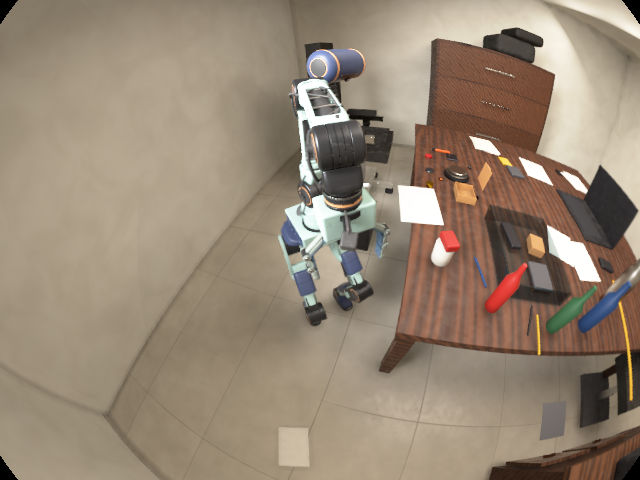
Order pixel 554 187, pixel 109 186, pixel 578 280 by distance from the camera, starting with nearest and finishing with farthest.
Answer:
pixel 578 280 < pixel 109 186 < pixel 554 187

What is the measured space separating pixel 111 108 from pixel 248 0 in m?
1.977

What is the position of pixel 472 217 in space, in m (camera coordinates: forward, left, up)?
(1.051, -0.812, 0.120)

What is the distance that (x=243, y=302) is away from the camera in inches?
67.05

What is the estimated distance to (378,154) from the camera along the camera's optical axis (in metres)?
1.905

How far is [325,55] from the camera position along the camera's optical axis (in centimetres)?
52.3

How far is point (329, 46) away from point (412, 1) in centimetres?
167.2

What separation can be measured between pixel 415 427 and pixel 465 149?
6.915ft

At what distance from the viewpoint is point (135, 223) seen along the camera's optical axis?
4.301 ft

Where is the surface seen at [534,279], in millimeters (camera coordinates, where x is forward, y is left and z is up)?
(707, -948, -175)

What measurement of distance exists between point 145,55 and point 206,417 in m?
2.509

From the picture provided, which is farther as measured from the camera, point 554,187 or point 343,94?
point 343,94

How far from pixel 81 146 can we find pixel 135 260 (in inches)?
36.00

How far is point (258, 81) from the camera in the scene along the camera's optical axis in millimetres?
2203

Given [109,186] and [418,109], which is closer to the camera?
[109,186]

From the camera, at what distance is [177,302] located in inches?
68.18

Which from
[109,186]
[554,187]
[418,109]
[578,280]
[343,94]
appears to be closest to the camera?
[578,280]

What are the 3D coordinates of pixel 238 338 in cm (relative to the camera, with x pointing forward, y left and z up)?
(149.2, 58.3, -70.4)

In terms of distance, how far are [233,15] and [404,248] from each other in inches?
113.45

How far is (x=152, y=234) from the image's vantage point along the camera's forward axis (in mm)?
1477

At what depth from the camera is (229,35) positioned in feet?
5.055

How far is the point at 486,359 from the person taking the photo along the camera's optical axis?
1.152 metres

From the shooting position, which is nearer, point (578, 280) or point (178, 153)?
point (578, 280)
